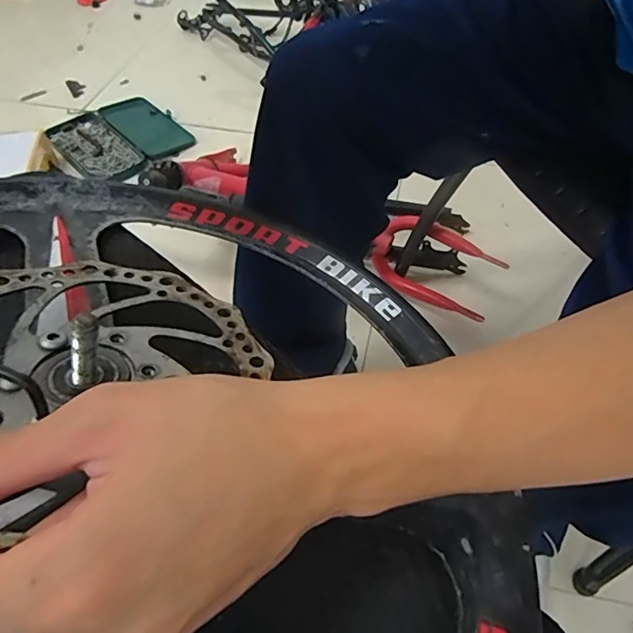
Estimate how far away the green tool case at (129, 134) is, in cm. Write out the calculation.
Endpoints: (45, 131), (194, 143)
Actual size ~ 34.7 cm
Apparent size = sqrt((194 - 45)**2 + (143 - 131)**2) = 149 px
Focal length ~ 490 px
Distance from the camera = focal length * actual size / apparent size = 490 * 34.7 / 149 = 114.1 cm
